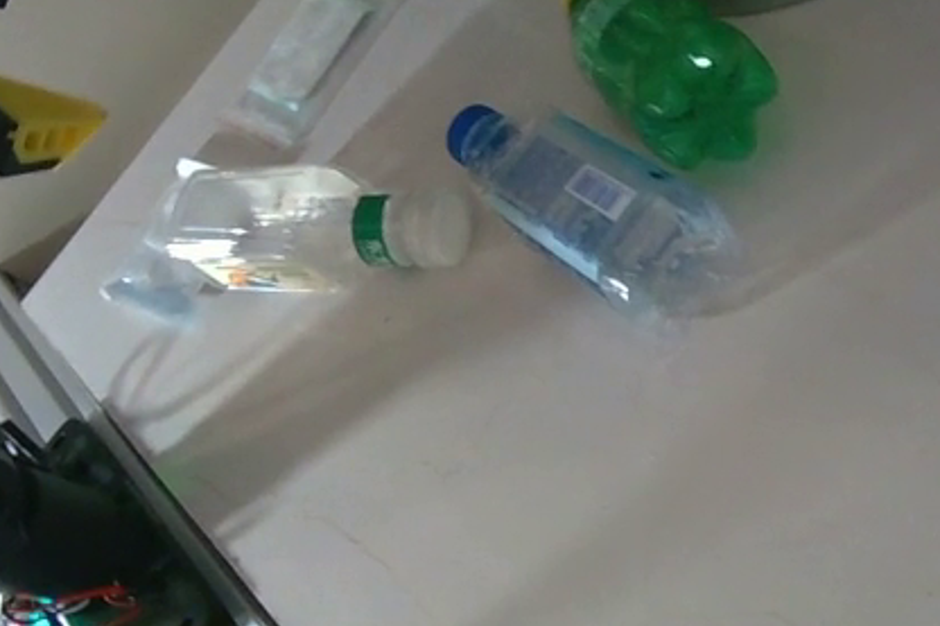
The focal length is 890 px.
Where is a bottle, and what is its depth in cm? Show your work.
Pixel: (672, 68)
Edges: (620, 109), (713, 16)
Span in pixels = √((713 - 620)² + (109 - 16)²) = 132 px
Physical span ≈ 5.4 cm
Depth = focal length × physical span / span in pixels = 890 × 5.4 / 132 = 36.4 cm
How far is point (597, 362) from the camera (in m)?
0.402
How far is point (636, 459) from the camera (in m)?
0.374
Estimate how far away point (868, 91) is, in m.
0.397
